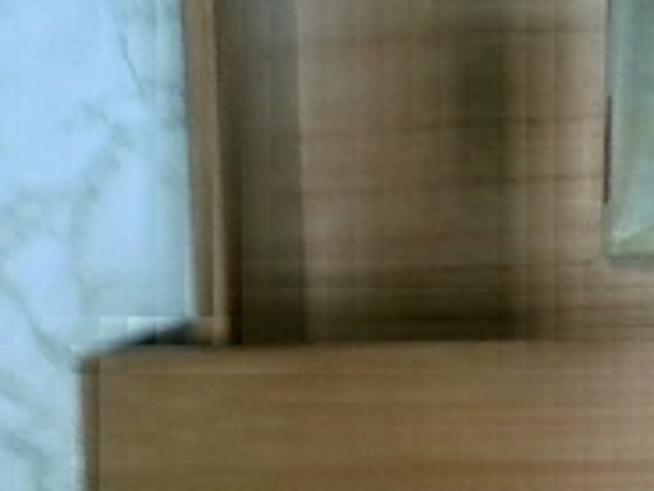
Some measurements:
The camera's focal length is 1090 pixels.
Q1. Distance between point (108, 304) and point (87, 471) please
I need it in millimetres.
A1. 137 millimetres

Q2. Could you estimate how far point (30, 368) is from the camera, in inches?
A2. 16.4 inches

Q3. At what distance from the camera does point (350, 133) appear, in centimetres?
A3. 35.5 centimetres

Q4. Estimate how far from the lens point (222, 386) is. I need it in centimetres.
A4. 26.9 centimetres

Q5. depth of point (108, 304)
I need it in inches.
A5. 16.1 inches

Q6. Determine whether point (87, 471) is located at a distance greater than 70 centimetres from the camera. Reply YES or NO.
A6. NO

